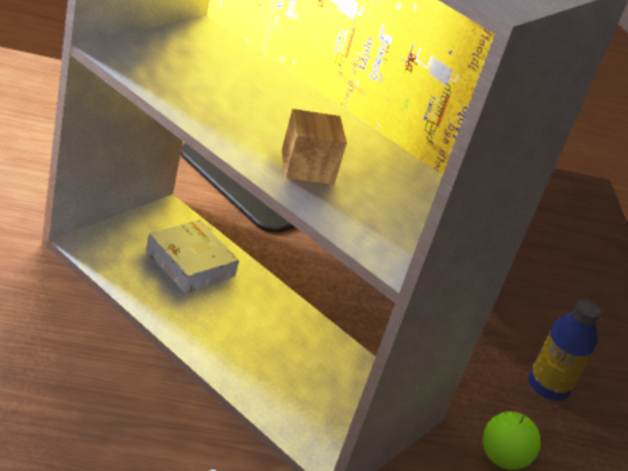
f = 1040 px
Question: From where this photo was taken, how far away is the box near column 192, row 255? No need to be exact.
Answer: Looking through the camera, the box near column 192, row 255 is about 126 centimeters away.

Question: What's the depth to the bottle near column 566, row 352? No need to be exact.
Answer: The estimated depth of the bottle near column 566, row 352 from the camera is 122 centimeters.

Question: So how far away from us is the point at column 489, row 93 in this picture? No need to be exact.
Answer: The estimated depth of the point at column 489, row 93 from the camera is 78 centimeters.

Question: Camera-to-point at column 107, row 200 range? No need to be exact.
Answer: From where the picture was taken, the point at column 107, row 200 is about 130 centimeters away.

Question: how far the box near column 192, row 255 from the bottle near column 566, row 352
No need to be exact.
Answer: The bottle near column 566, row 352 lies at a distance from the box near column 192, row 255 of about 46 centimeters.

